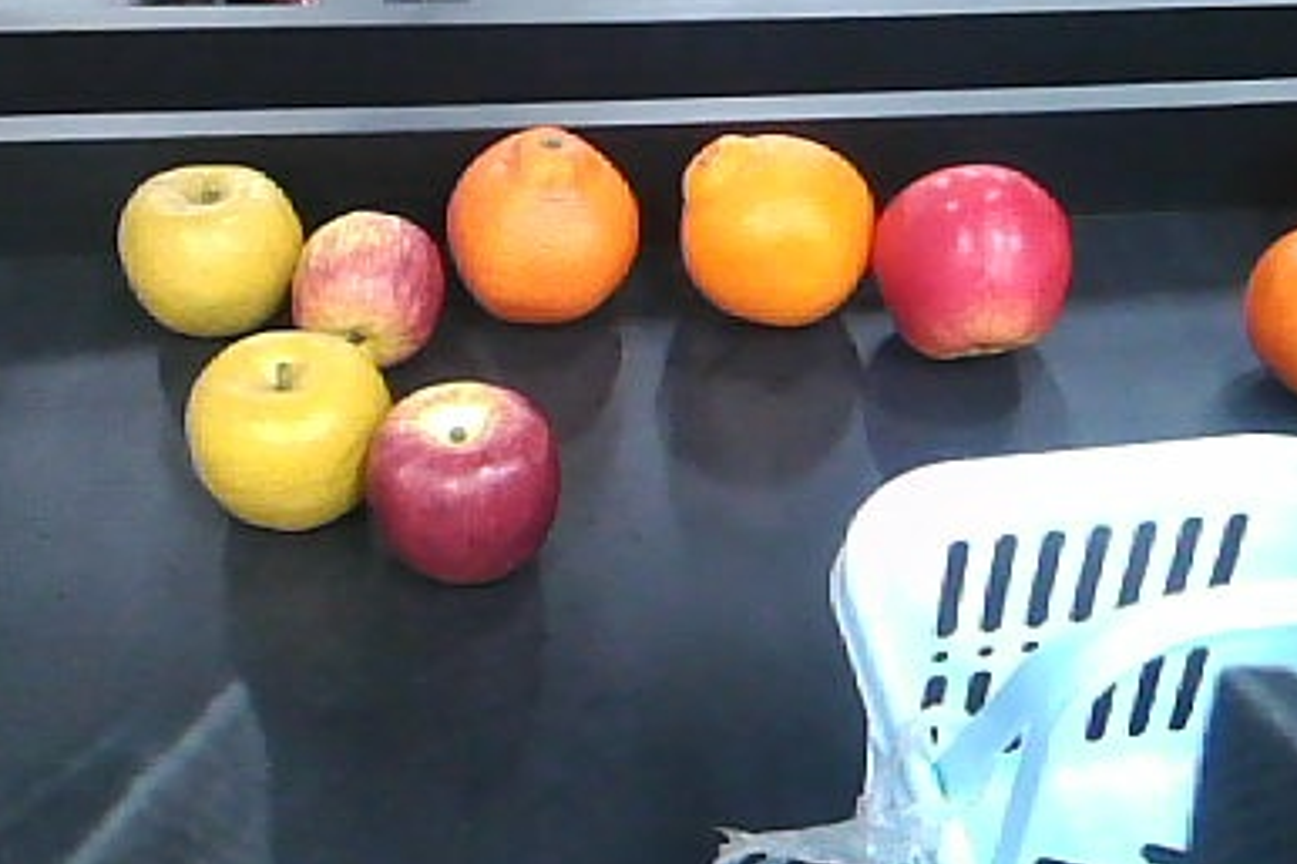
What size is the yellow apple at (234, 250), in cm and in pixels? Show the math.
True size ≈ 7.7 cm
Edge pixels: (119, 250), (297, 250)
Apparent size = 297 - 119 = 178 px
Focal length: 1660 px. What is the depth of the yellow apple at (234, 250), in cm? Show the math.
Distance = focal length × true size / apparent size = 1660 × 7.7 / 178 = 71.8 cm
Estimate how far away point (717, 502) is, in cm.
72.1
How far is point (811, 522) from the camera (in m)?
0.71
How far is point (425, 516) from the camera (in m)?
0.64
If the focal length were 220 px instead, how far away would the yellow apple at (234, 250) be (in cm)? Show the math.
Distance = focal length × true size / apparent size = 220 × 7.7 / 178 = 9.5 cm
